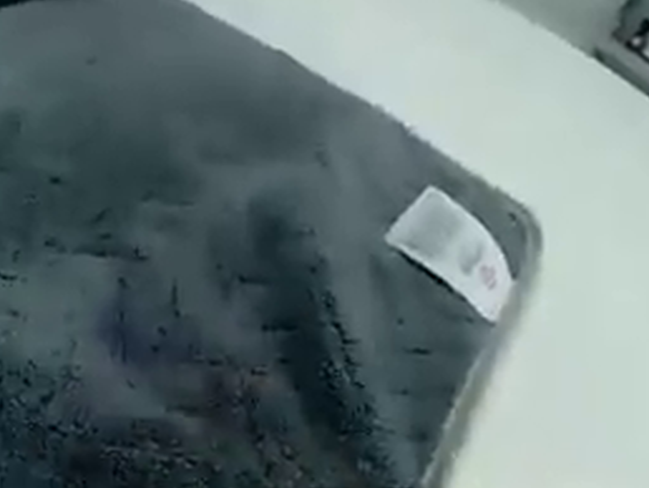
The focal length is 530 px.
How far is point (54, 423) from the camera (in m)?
0.096
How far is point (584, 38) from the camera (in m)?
2.234
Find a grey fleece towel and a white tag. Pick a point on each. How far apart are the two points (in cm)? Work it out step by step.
Grey fleece towel: at (49, 330), depth ~ 10.9 cm
White tag: at (433, 232), depth ~ 19.8 cm
Difference in the image plane ~ 10.2 cm
Depth difference = 19.8 - 10.9 = 8.9 cm
Straight-line distance = sqrt(difference in the image plane**2 + depth difference**2) = sqrt(10.2**2 + 8.9**2) = 13.5 cm
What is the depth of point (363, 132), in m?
0.222
